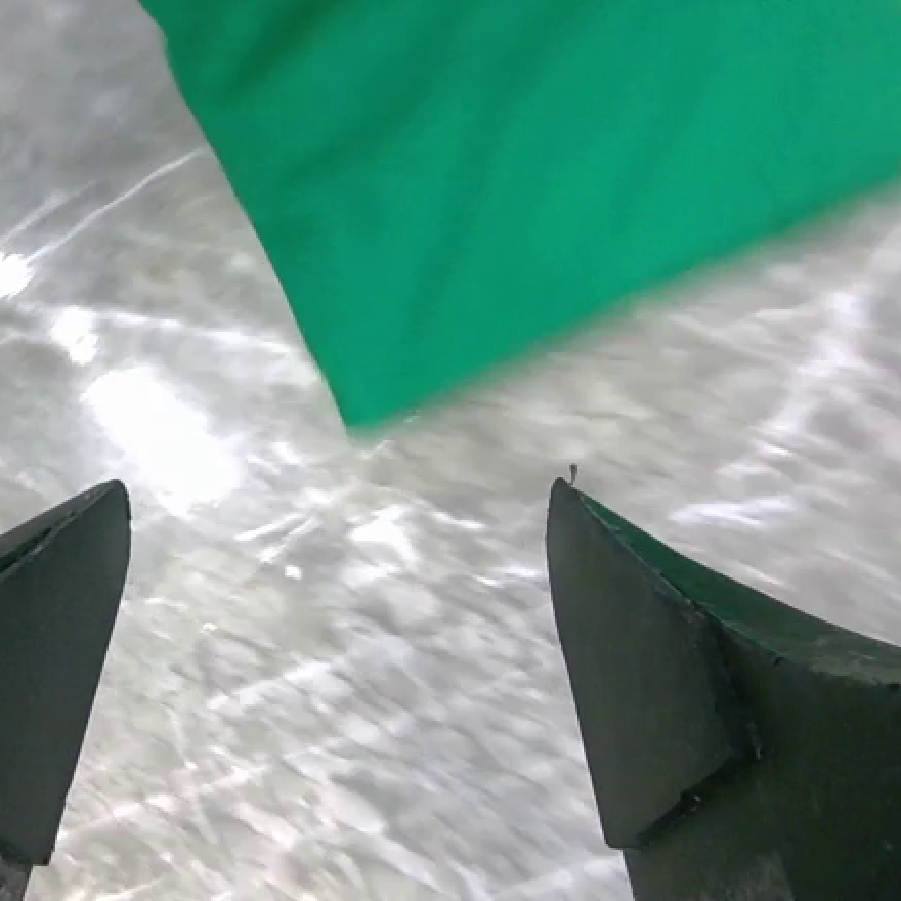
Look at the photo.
* **sideways offset of the green cloth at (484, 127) from fingertips (metres; count right as positive):** 0.042
* **end effector to the green cloth axial (metres):** 0.148
